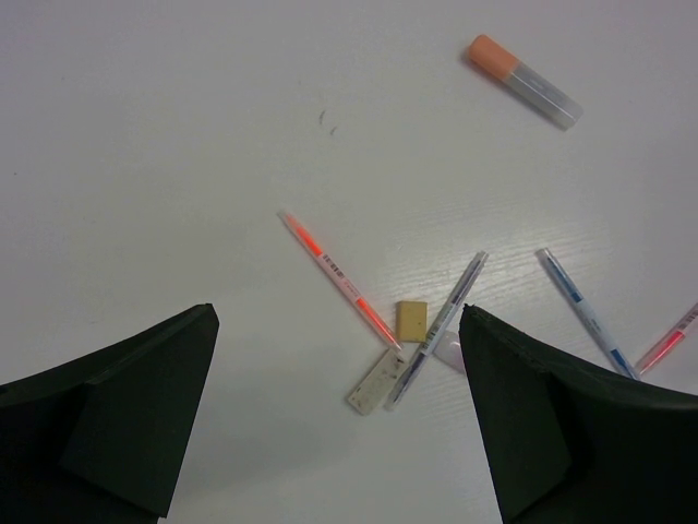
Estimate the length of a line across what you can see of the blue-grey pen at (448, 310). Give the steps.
Real size ≈ 15.4 cm
Edges: (389, 409), (484, 252)
Size in the image = √((484 − 389)² + (409 − 252)²) = 184 px
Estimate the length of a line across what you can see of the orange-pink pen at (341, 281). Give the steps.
Real size ≈ 15.5 cm
Edges: (283, 212), (401, 353)
Size in the image = √((401 − 283)² + (353 − 212)²) = 184 px
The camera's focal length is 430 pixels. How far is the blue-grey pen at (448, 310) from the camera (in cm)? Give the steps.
Distance from the camera = focal length × real size / size in the image = 430 × 15.4 / 184 = 36.0 cm
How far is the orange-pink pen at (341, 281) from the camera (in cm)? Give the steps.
Distance from the camera = focal length × real size / size in the image = 430 × 15.5 / 184 = 36.2 cm
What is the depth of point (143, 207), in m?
0.36
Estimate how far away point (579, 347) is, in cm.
36.0
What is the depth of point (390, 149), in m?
0.38
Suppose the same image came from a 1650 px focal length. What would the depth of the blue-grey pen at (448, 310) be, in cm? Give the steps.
Distance from the camera = focal length × real size / size in the image = 1650 × 15.4 / 184 = 138.1 cm
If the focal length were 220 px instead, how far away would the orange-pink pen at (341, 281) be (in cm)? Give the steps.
Distance from the camera = focal length × real size / size in the image = 220 × 15.5 / 184 = 18.5 cm
